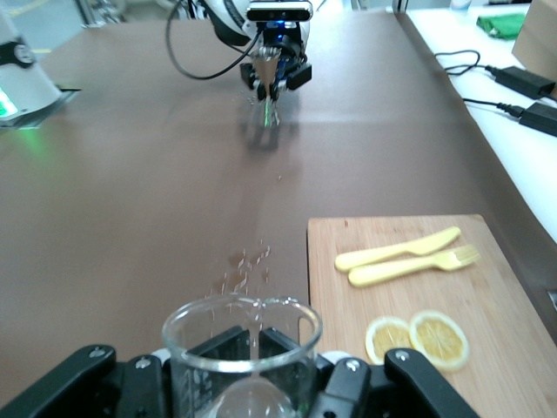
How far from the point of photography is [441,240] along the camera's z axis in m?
0.423

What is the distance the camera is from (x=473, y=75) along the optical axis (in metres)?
0.799

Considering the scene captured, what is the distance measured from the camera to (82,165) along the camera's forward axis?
0.631m

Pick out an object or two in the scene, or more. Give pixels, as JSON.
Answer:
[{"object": "clear glass beaker", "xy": [241, 349]}]

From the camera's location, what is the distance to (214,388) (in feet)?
0.339

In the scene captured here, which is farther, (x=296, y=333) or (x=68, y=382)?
(x=296, y=333)

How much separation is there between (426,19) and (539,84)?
21.50 inches

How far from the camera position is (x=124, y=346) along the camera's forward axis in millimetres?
375

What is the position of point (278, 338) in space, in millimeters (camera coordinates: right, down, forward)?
(-1, 50, 133)

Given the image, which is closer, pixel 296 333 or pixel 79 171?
pixel 296 333

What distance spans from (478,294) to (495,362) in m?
0.075

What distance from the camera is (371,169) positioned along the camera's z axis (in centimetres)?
57.0

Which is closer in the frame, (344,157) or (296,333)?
(296,333)

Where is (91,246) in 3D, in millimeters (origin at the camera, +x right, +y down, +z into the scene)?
(-273, 51, 485)

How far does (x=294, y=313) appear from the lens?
16.6 cm

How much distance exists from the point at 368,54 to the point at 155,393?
998mm

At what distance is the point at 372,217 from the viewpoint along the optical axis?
0.468m

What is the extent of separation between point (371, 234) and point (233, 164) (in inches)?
11.11
